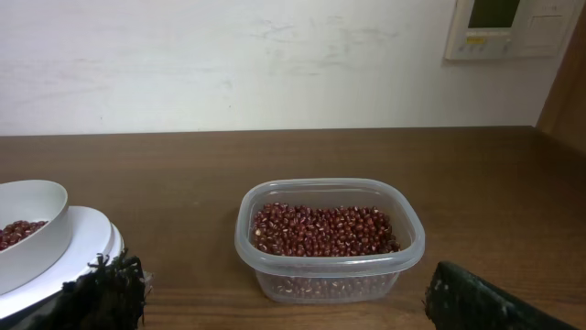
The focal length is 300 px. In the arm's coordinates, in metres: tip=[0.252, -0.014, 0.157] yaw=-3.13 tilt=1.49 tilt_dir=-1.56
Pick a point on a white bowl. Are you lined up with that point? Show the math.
White bowl: at (33, 198)
Spot straight below the gripper: below the picture
Error right in the picture ~ -0.267 m
Error up in the picture ~ 0.179 m
Picture right, in the arm's axes = (cos(yaw), sin(yaw)) = (cos(-3.13), sin(-3.13)) = (-1.000, -0.012)
Picture up, in the arm's axes = (-sin(yaw), cos(yaw)) = (0.012, -1.000)
Move = error right * picture right + error up * picture up = -0.267 * (-1.000, -0.012) + 0.179 * (0.012, -1.000) = (0.269, -0.176) m
New position = tip + move = (0.252, -0.014) + (0.269, -0.176) = (0.521, -0.190) m
Length of the move = sqrt(0.269**2 + (-0.176)**2) = 0.321 m
Lined up (within 0.02 m)? 0.321 >= 0.02, so no
